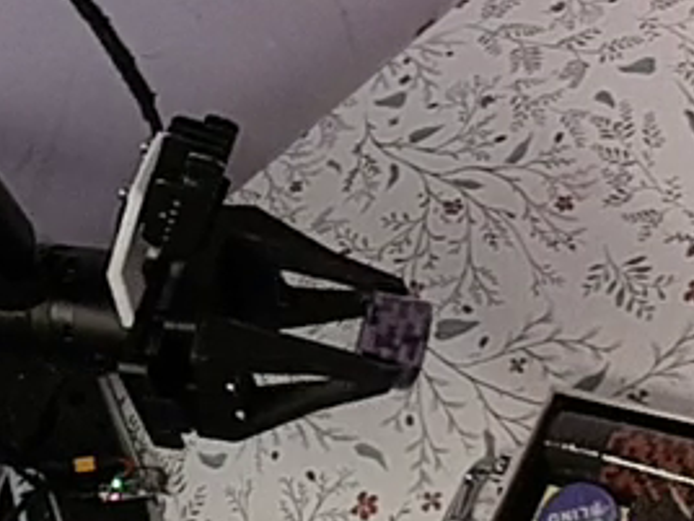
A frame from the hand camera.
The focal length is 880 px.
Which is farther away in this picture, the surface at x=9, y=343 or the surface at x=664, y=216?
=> The surface at x=664, y=216, I'd say.
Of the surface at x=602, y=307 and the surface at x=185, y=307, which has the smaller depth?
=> The surface at x=185, y=307 is nearer the lens.
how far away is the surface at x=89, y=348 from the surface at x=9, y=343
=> My estimate is 1.6 in.
